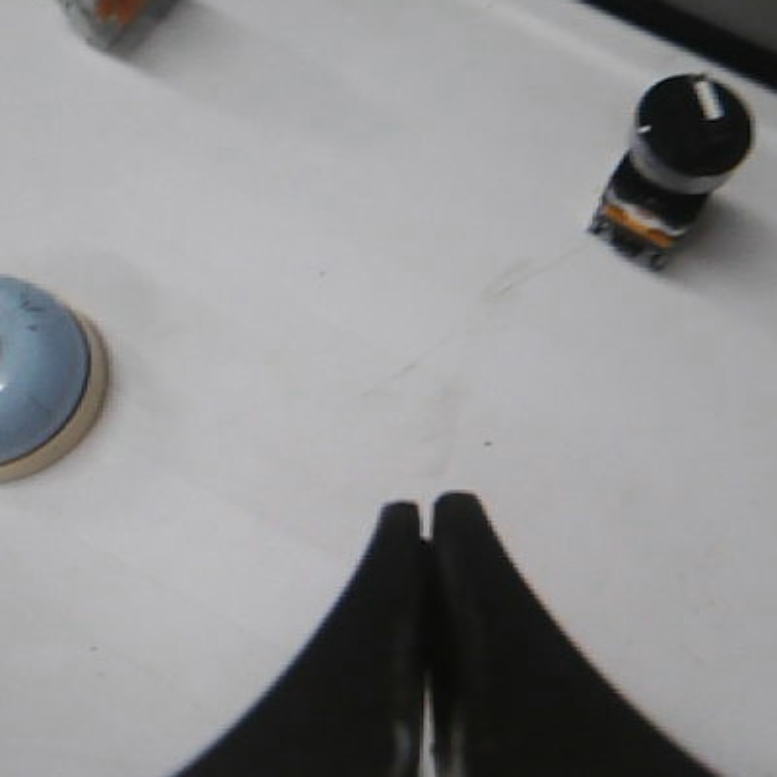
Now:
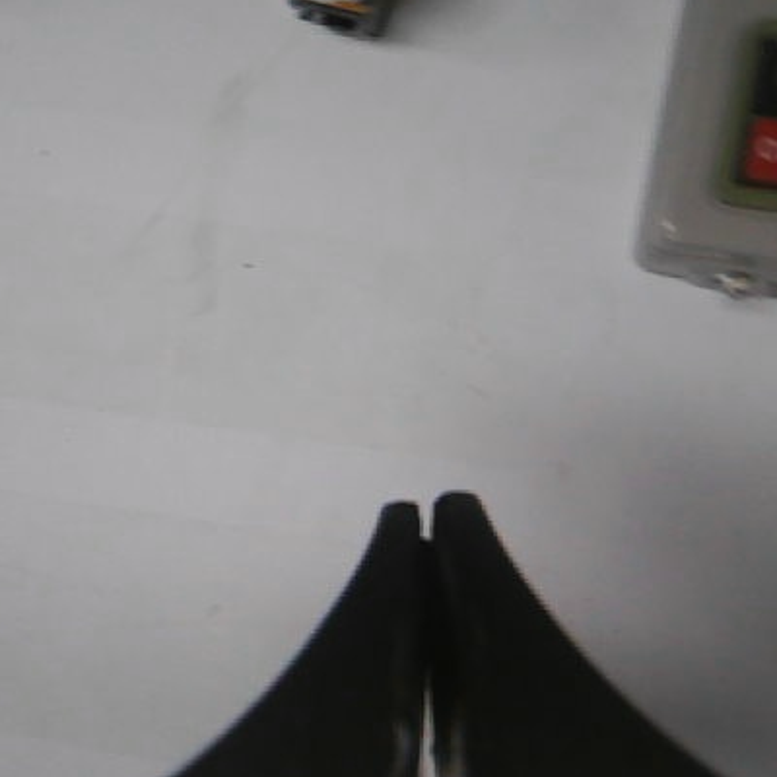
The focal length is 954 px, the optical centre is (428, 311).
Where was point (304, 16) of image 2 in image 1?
[593, 230]
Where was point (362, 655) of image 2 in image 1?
on the gripper
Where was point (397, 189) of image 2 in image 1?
[646, 417]
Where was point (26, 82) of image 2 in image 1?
[326, 206]
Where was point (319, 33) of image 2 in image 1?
[603, 249]
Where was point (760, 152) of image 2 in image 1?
out of view
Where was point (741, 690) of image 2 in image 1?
out of view
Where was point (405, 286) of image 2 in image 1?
[631, 514]
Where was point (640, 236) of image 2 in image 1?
out of view
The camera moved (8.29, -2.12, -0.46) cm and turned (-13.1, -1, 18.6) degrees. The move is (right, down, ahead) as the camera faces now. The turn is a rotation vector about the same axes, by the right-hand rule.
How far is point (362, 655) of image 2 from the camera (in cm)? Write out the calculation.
In image 1: it moves with the camera, so can't triangulate
Estimated depth ≈ 7.8 cm
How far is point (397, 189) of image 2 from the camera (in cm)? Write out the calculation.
In image 1: (646, 417)
Lens distortion: small
With the camera's turn undone = (646, 417) rotated by (13.1, 1, -18.6) degrees = (653, 123)
Disparity in x = 653 − 397 = 256 px
Pixels from centre = 653 − 428 = 225 px
Depth = (focal length × move right − pixels from centre × move ahead) / disparity = (954 × 8.29 − 225 × (-0.46)) / 256 = (7908.66 − (-103.5)) / 256 = 8012.16 / 256 = 31.3 cm
